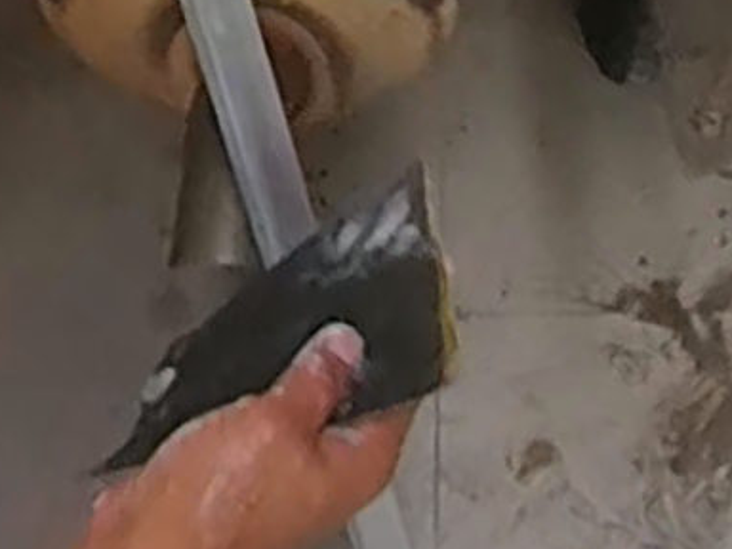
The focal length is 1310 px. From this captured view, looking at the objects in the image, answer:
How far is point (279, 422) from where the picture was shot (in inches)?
16.24

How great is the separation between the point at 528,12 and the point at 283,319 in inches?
29.85

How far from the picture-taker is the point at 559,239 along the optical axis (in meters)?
1.069

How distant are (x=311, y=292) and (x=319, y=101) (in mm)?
240

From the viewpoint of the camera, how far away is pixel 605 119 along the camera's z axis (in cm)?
111.1

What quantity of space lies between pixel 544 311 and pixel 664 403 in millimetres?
128

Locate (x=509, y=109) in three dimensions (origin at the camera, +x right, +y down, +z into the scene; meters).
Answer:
(0.127, -0.144, 1.155)

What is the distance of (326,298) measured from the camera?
1.599ft

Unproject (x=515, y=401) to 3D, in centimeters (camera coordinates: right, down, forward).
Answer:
(11.0, 9.3, 95.7)

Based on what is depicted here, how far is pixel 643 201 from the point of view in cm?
107.9

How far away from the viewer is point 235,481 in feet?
1.321

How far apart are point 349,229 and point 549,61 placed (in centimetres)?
70.1

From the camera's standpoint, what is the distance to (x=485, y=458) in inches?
36.29

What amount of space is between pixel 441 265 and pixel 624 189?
657 millimetres

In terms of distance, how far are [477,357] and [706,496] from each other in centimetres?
20.5

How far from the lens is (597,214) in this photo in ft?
3.521

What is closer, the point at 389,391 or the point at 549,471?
the point at 389,391

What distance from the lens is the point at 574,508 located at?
35.08 inches

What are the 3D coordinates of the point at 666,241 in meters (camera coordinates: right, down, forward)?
(0.245, -0.028, 1.057)
